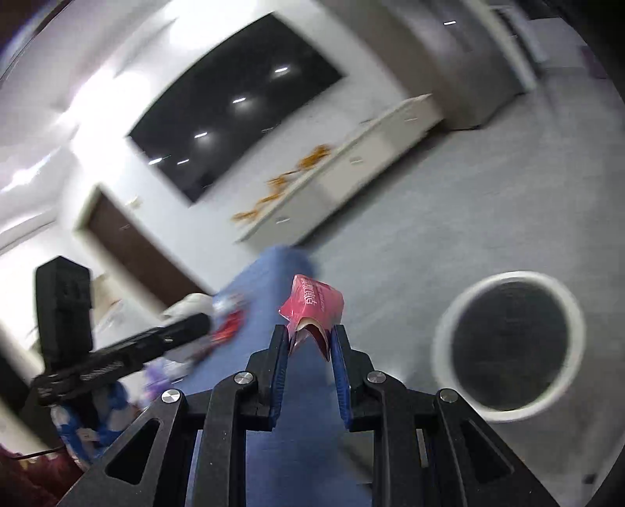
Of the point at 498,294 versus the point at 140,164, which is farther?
the point at 140,164

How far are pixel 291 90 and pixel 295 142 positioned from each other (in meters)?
0.427

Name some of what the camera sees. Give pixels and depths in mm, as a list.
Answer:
- pink wrapper (316, 302): 143 mm

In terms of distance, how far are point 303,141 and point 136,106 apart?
1495 millimetres

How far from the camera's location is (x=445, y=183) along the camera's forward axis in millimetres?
1087

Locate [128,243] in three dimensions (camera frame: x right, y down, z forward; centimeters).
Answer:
(-212.6, -32.6, 224.3)

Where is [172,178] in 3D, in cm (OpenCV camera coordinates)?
(-101.7, -69.9, 149.5)

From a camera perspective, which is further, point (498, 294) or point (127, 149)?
point (127, 149)

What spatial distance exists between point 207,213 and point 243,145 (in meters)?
0.594

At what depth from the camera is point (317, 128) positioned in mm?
1584

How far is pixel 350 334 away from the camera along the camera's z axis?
0.873 metres

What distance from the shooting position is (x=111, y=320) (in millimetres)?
1899

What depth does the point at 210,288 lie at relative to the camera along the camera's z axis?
2006mm

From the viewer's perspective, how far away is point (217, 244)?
1.839 metres

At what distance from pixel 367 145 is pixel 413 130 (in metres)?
0.406

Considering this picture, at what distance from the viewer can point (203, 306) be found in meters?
0.185

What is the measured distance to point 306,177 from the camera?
1.489 meters

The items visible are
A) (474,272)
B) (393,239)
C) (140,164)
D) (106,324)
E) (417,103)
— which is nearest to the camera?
(474,272)
